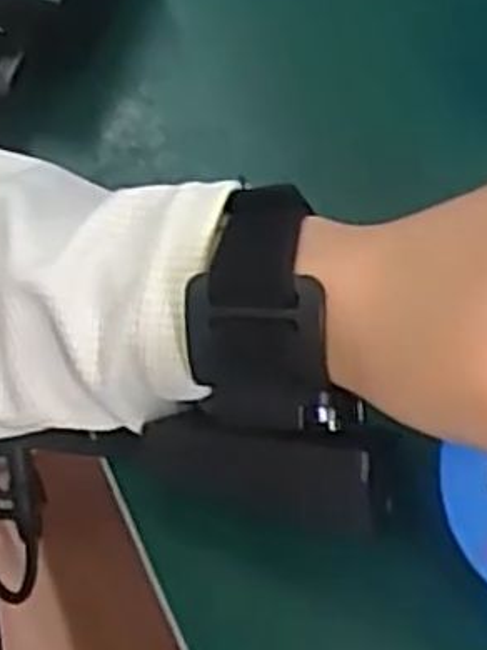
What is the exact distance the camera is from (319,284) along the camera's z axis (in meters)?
0.270

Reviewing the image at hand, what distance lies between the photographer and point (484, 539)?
0.935ft

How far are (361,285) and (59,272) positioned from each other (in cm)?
8.3

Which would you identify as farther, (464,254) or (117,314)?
(117,314)

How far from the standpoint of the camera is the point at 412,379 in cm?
25.7

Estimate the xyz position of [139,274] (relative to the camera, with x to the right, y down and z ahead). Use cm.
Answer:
(-2.8, -1.4, 28.6)

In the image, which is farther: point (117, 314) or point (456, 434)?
point (117, 314)

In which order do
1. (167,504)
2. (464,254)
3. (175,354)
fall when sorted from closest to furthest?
(464,254) → (175,354) → (167,504)

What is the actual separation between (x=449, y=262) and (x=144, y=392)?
0.327ft

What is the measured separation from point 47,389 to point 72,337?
2.0 centimetres

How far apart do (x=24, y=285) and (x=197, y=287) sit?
5.2 centimetres

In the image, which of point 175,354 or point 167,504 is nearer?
point 175,354

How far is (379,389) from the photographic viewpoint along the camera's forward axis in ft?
0.877

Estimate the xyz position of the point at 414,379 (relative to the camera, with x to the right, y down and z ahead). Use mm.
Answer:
(40, 13, 256)

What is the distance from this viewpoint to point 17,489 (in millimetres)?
409

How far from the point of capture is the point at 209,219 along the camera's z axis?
0.291 meters

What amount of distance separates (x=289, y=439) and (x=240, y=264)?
0.174ft

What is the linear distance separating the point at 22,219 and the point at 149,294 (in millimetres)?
58

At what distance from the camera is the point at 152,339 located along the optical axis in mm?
284

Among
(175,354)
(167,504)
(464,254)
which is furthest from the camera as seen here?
(167,504)

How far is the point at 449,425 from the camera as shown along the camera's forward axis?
0.835ft

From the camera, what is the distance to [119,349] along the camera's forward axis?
28.9 centimetres

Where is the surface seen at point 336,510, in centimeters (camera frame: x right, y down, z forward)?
(2.5, 5.0, 30.2)
